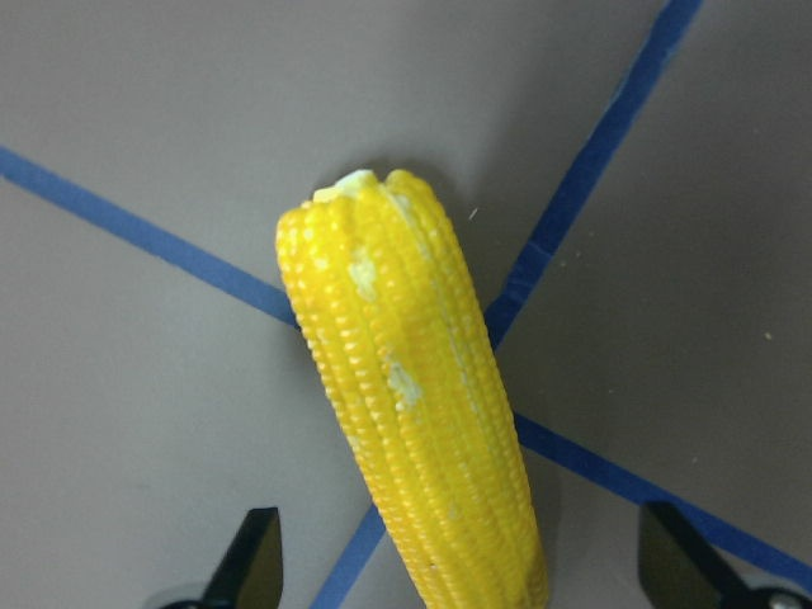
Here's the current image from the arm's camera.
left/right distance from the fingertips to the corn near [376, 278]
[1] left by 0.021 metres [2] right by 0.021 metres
1

